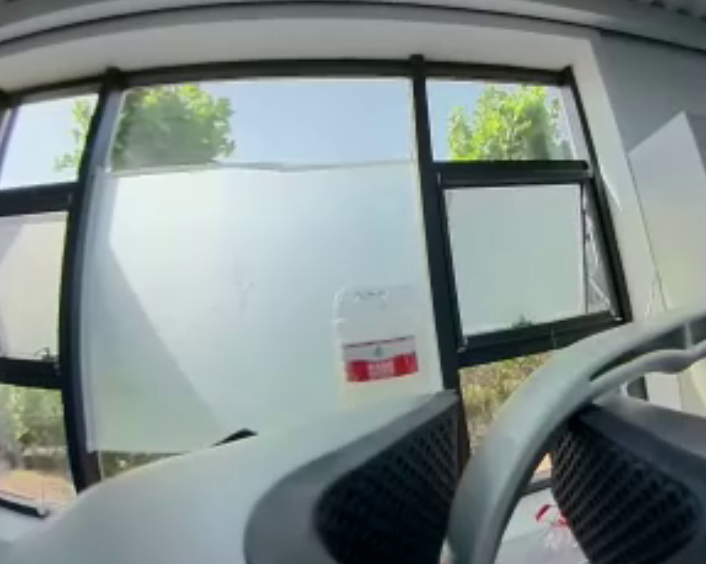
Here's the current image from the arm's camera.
Prompt: Where along the depth axis is the spot at pixel (x=586, y=119), counting from the camera (m)?
Response: 1.58 metres or so.

Prompt: Where along the depth axis is the spot at pixel (x=175, y=365), counting from the camera (m)?
Response: 1.70 metres or so.

Prompt: Where along the depth axis is the spot at pixel (x=500, y=314), counting from the camera (m)?
Response: 1.59 metres or so.

Prompt: Where along the depth axis is the spot at pixel (x=261, y=60), counting from the camera (m)?
Response: 1.81 metres or so.

Prompt: Where along the depth axis is the spot at pixel (x=539, y=360), counting from the camera (m)?
Response: 1.55 metres or so.

